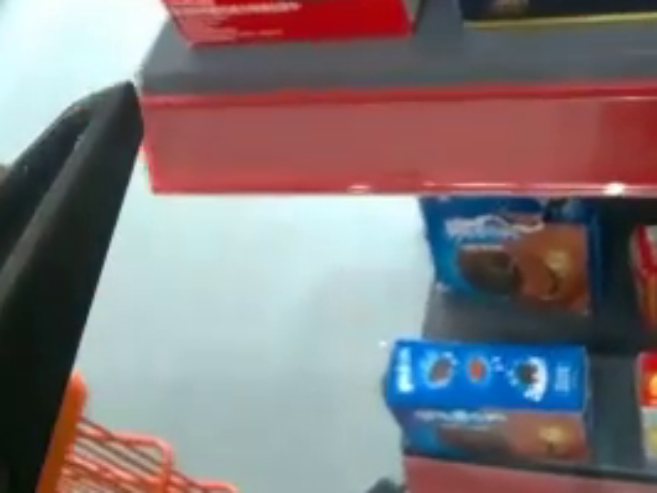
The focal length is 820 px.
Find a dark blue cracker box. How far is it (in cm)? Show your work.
Location: (487, 402)
Opposite edges: (384, 398), (585, 404)
Span in pixels = √((585 − 384)² + (404 − 398)²) = 201 px
True span ≈ 13.5 cm
Distance from the camera = focal length × true span ÷ span in pixels = 820 × 13.5 ÷ 201 = 55.1 cm
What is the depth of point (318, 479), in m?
1.18
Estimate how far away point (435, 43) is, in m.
0.30
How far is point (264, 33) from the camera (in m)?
0.32
